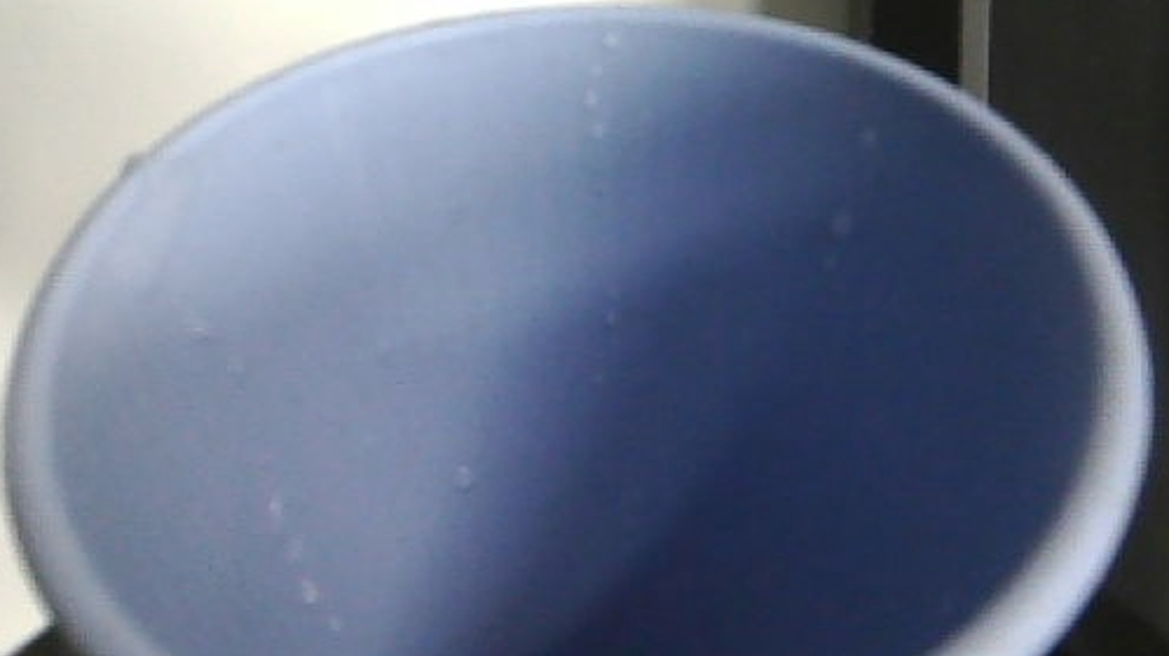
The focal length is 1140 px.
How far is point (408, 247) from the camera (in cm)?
13.4
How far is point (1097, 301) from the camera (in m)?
0.092
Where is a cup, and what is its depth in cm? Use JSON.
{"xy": [584, 429], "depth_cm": 15.3}
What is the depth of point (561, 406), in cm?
15.1
